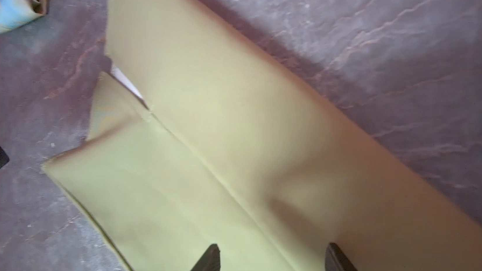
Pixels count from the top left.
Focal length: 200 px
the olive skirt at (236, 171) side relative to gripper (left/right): left
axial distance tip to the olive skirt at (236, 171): 0.04 m
